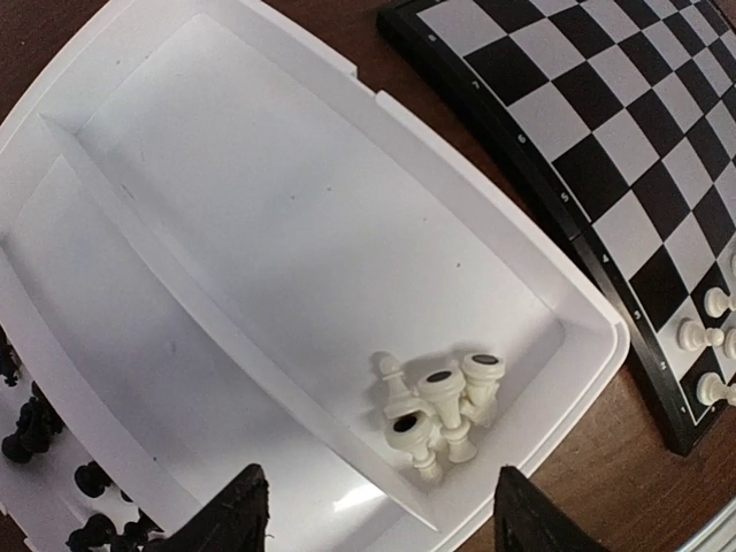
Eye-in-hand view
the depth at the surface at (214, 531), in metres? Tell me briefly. From the viewpoint of this photo, the surface at (214, 531) is 0.061 metres away.
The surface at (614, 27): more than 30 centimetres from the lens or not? No
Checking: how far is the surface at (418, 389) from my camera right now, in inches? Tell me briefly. From the lens, the surface at (418, 389) is about 5.9 inches away.
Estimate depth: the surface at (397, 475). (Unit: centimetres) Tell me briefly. Looking through the camera, the surface at (397, 475) is about 14.8 centimetres away.
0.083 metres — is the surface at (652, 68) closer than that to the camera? No
